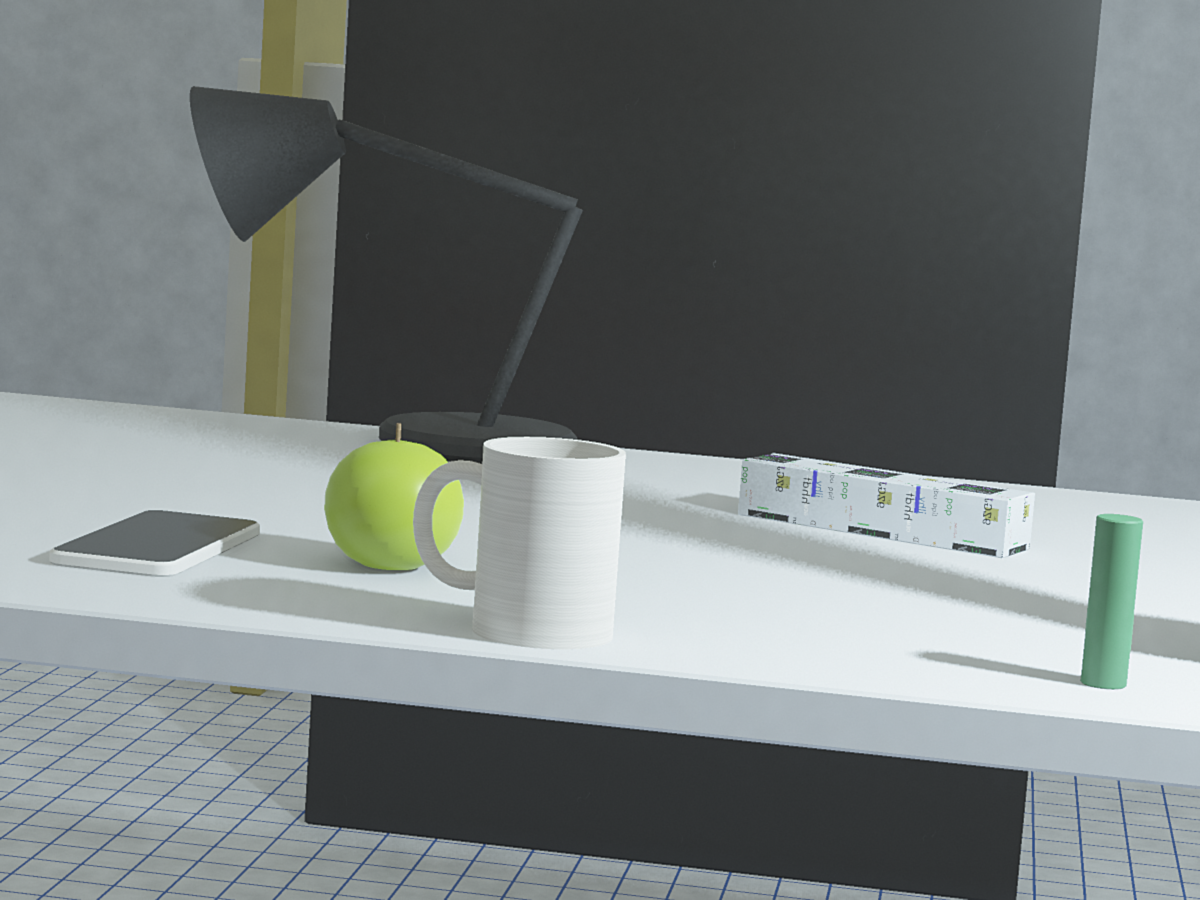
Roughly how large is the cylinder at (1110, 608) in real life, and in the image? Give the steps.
True size ~ 8.6 cm
Endpoints: (1102, 688), (1120, 514)
Size in the image = sqrt((1120 - 1102)**2 + (688 - 514)**2) = 175 px
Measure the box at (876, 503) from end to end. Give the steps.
True size ~ 19.3 cm
Endpoints: (740, 483), (1031, 527)
Size in the image = sqrt((1031 - 740)**2 + (527 - 483)**2) = 294 px
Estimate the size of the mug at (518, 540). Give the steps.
True size ~ 10.8 cm
Endpoints: (414, 533), (618, 548)
Size in the image = sqrt((618 - 414)**2 + (548 - 533)**2) = 205 px
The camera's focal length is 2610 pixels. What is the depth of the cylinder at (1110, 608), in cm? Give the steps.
Distance from the camera = focal length * true size / size in the image = 2610 * 8.6 / 175 = 128.3 cm
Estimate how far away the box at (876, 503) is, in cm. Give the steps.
Distance from the camera = focal length * true size / size in the image = 2610 * 19.3 / 294 = 171.3 cm
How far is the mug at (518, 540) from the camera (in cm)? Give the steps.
Distance from the camera = focal length * true size / size in the image = 2610 * 10.8 / 205 = 137.5 cm
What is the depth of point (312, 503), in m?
1.648
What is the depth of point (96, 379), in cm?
452.5
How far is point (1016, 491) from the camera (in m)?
1.653
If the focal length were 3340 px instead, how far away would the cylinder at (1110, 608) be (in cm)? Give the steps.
Distance from the camera = focal length * true size / size in the image = 3340 * 8.6 / 175 = 164.1 cm
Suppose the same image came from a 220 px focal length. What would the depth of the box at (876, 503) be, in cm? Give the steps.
Distance from the camera = focal length * true size / size in the image = 220 * 19.3 / 294 = 14.4 cm
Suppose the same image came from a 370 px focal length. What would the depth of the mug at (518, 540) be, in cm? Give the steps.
Distance from the camera = focal length * true size / size in the image = 370 * 10.8 / 205 = 19.5 cm
